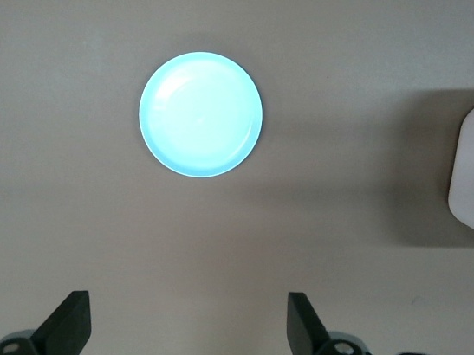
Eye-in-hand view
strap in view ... N
tool tip to the blue plate ... 39.0 cm
